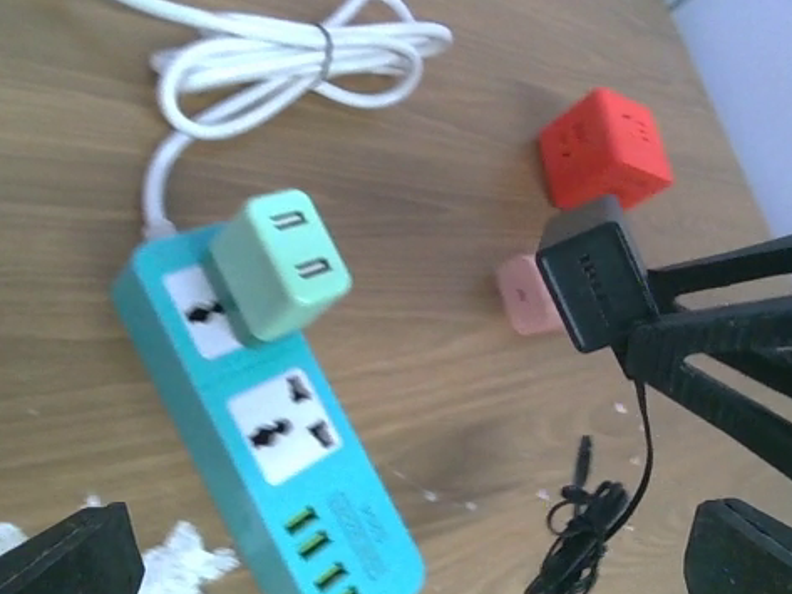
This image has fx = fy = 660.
(1) Suppose a person claims the teal power strip is farther from the lens than the pink adapter. Is that person right or wrong?
Solution: Wrong
(2) For a time-of-flight sensor at the lens, would the plug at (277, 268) or the pink adapter return its echo earlier? Answer the plug or the pink adapter.
Solution: The plug
(3) Of the left or right border of the picture, which does the plug sit away from?
Solution: Right
(4) If this photo were rotated 90 degrees clockwise, would the pink adapter be below or above the plug?
Solution: Below
(5) If this image loads line by line from the top down, which of the teal power strip or the pink adapter appears on screen first?
Solution: The pink adapter
(6) If I crop the image to keep only what lies right of the gripper, will the pink adapter still be in the crop?
Solution: Yes
